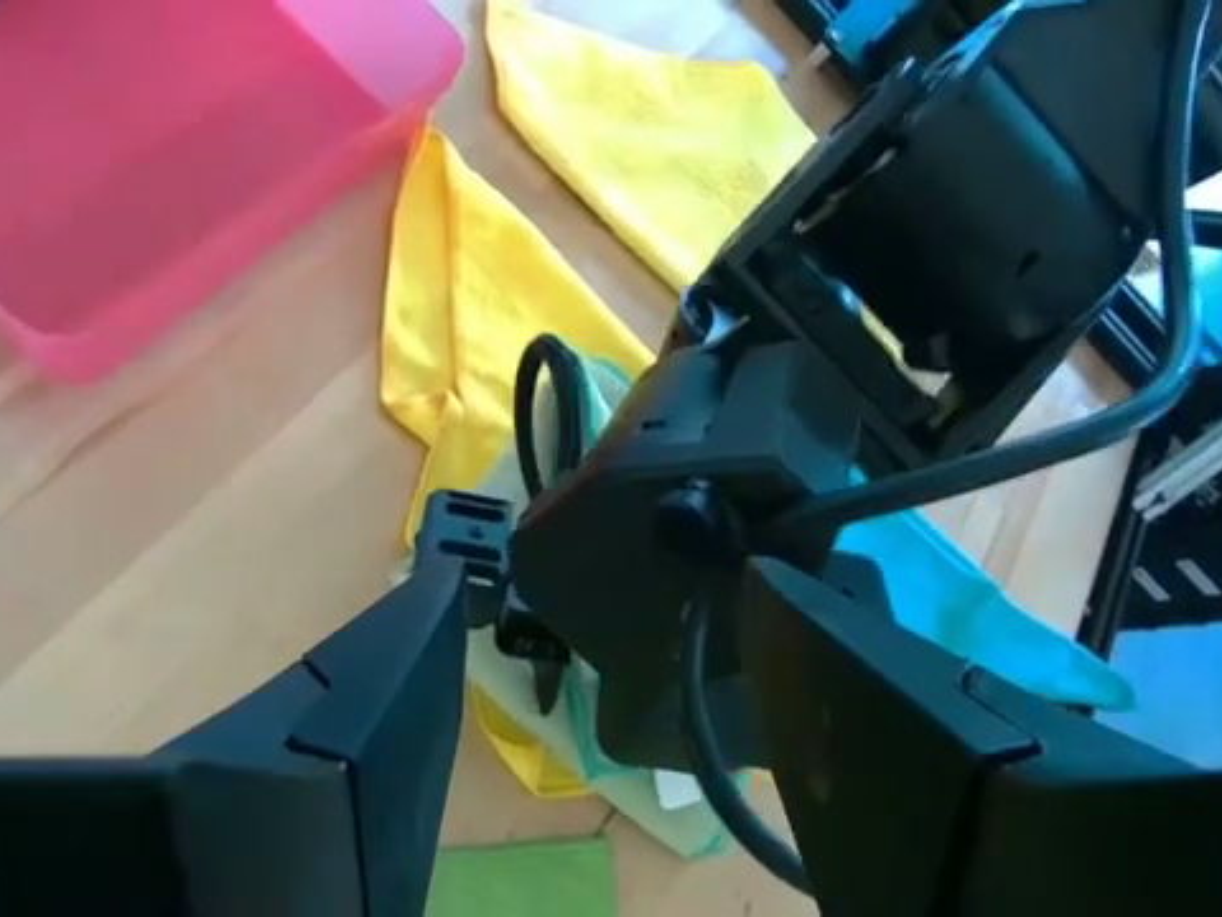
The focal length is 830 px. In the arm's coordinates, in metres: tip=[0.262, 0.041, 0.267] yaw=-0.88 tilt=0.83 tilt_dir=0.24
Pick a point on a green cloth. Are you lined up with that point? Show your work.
Green cloth: pixel (548, 877)
Going straight down, the gripper lands at: (263, 735)
Gap right in the image ≈ 0.130 m
Gap up in the image ≈ -0.058 m
Image right, in the arm's axes = (cos(yaw), sin(yaw)) = (cos(-0.88), sin(-0.88)) = (0.637, -0.771)
Image up, in the arm's axes = (-sin(yaw), cos(yaw)) = (0.771, 0.637)
Move = gap right * image right + gap up * image up = 0.130 * (0.637, -0.771) + (-0.058) * (0.771, 0.637) = (0.038, -0.137) m
New position = tip + move = (0.262, 0.041) + (0.038, -0.137) = (0.300, -0.096) m
Distance to move = sqrt(0.038^2 + (-0.137)^2) = 0.142 m
Lined up (within 0.02 m)? 0.142 >= 0.02, so no
